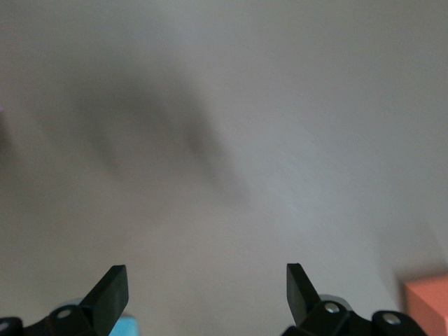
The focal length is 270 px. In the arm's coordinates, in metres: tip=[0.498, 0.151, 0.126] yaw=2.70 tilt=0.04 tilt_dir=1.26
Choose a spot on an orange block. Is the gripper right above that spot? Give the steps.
Orange block: at (427, 294)
Where the gripper would land: (213, 205)
Error right in the image ≈ 0.231 m
Error up in the image ≈ -0.098 m
Image right, in the arm's axes = (cos(yaw), sin(yaw)) = (cos(2.70), sin(2.70)) = (-0.904, 0.427)
Image up, in the arm's axes = (-sin(yaw), cos(yaw)) = (-0.427, -0.904)
Move = error right * image right + error up * image up = 0.231 * (-0.904, 0.427) + (-0.098) * (-0.427, -0.904) = (-0.167, 0.187) m
New position = tip + move = (0.498, 0.151) + (-0.167, 0.187) = (0.331, 0.338) m
Length of the move = sqrt((-0.167)^2 + 0.187^2) = 0.251 m
Lined up (within 0.02 m)? 0.251 >= 0.02, so no
